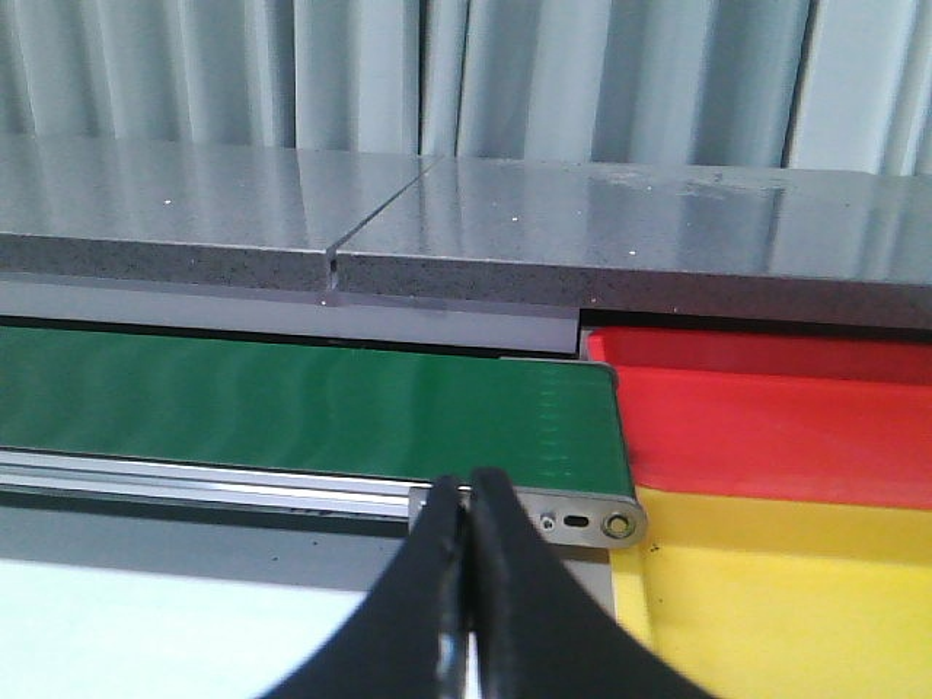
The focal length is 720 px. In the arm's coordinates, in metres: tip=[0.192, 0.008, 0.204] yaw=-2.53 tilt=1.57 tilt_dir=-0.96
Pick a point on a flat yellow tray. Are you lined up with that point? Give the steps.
Flat yellow tray: pixel (787, 596)
Spot straight below the gripper: below the image
Offset right in the image ≈ 0.158 m
Offset up in the image ≈ 0.207 m
Image right, in the arm's axes = (cos(yaw), sin(yaw)) = (cos(-2.53), sin(-2.53)) = (-0.819, -0.574)
Image up, in the arm's axes = (-sin(yaw), cos(yaw)) = (0.574, -0.819)
Move = offset right · image right + offset up · image up = 0.158 · (-0.819, -0.574) + 0.207 · (0.574, -0.819) = (-0.011, -0.260) m
Goal = tip + move = (0.192, 0.008) + (-0.011, -0.260) = (0.181, -0.252) m
Length of the move = √((-0.011)² + (-0.260)²) = 0.260 m
Lined up (within 0.02 m)? 0.260 ≥ 0.02, so no
